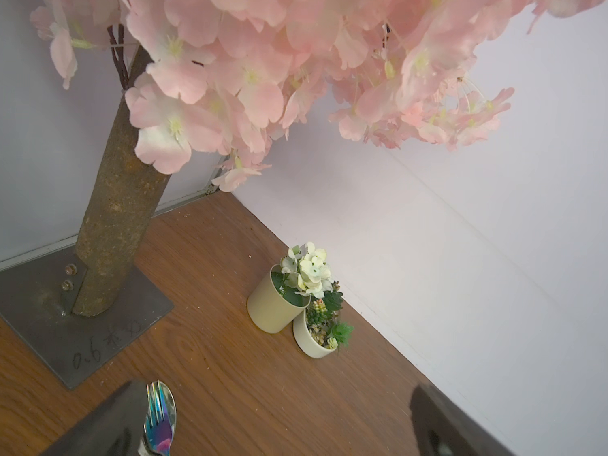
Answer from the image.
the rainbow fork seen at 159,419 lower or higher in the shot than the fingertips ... Lower.
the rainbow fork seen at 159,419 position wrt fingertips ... Left 12.0 centimeters / down 19.9 centimeters / forward 10.7 centimeters.
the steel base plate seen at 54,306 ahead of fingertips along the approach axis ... 16.8 centimeters.
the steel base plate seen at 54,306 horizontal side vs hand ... Left.
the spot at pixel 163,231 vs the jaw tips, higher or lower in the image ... Higher.
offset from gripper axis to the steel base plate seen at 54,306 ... Left 24.1 centimeters / down 11.3 centimeters.
